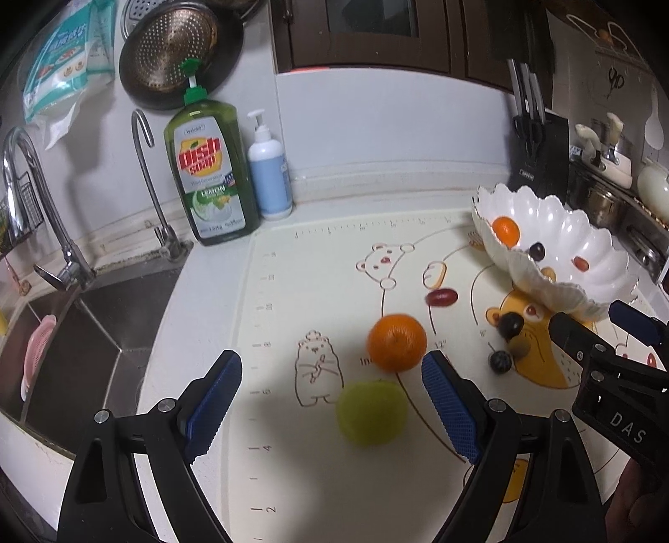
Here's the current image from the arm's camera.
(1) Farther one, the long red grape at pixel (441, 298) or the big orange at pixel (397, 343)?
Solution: the long red grape
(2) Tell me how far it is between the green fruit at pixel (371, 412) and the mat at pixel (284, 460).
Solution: 0.079 m
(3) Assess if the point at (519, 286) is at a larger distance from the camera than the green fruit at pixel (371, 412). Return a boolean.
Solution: true
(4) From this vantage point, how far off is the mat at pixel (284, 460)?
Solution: 0.154 m
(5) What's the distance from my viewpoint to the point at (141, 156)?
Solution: 0.277 m
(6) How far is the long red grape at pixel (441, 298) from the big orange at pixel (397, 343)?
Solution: 0.093 m
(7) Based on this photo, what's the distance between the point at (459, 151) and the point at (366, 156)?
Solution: 0.214 m
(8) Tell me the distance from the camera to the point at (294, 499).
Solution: 0.130 m
